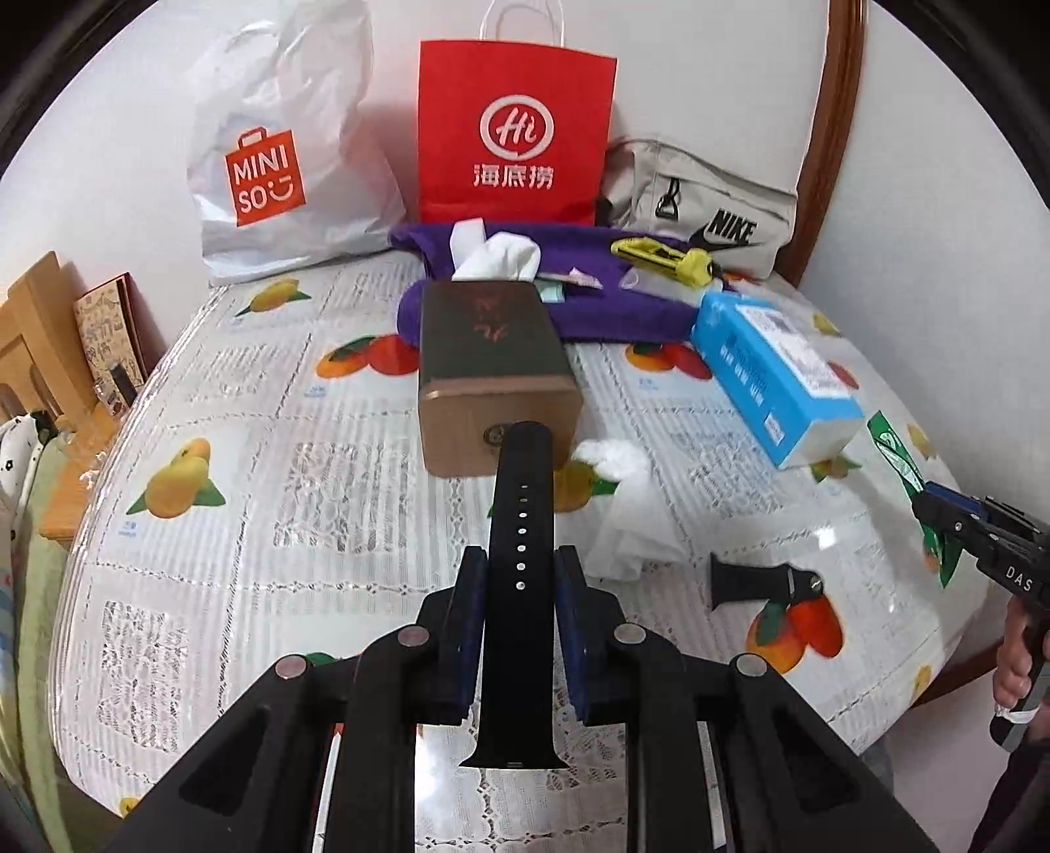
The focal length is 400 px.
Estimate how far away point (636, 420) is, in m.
0.272
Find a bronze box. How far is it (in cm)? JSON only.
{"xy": [495, 367], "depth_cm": 19.3}
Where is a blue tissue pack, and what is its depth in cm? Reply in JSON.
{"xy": [775, 374], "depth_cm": 24.2}
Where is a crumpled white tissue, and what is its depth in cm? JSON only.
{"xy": [627, 505], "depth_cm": 20.3}
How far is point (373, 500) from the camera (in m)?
0.208
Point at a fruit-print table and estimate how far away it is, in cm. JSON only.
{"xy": [262, 473], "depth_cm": 20.9}
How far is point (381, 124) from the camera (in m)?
0.368
